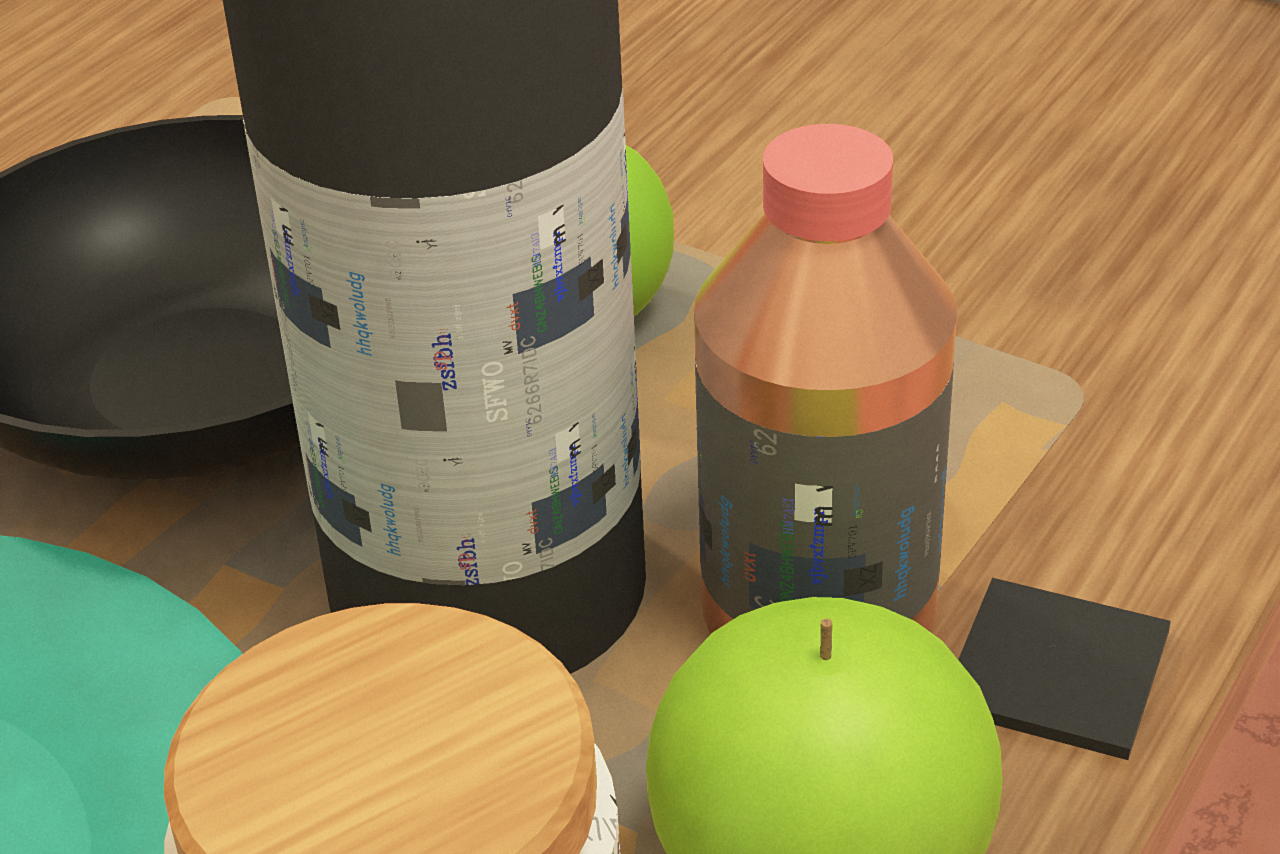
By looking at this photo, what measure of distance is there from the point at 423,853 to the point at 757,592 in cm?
21.9

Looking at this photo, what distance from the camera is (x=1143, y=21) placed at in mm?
833

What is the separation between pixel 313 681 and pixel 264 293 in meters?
0.348

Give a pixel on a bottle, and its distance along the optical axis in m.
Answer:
(823,393), 0.506 m

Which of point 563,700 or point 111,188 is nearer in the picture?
point 563,700

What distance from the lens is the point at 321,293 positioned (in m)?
0.498

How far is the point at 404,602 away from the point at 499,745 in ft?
0.635

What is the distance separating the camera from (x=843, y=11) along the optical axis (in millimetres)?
848

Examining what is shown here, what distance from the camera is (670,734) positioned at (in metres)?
0.480

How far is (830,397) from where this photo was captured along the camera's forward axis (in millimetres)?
507

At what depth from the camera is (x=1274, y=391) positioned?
2.152 ft

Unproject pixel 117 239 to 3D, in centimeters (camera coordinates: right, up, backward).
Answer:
(-17.1, 6.1, -71.2)

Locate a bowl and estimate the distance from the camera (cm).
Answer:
(140, 306), 70.3 cm

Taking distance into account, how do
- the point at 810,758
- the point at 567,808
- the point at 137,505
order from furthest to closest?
the point at 137,505
the point at 810,758
the point at 567,808

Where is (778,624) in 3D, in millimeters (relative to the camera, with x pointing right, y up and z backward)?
(31, -44, -484)

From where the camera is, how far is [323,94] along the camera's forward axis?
46.0 cm

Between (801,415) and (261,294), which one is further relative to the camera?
(261,294)

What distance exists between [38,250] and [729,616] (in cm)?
27.4

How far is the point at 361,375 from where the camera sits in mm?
508
